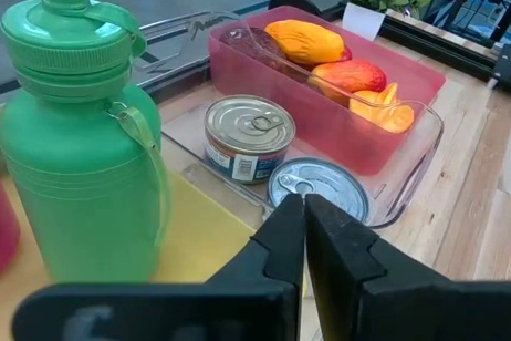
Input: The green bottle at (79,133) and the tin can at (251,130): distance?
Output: 192 mm
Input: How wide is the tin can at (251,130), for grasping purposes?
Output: 81 mm
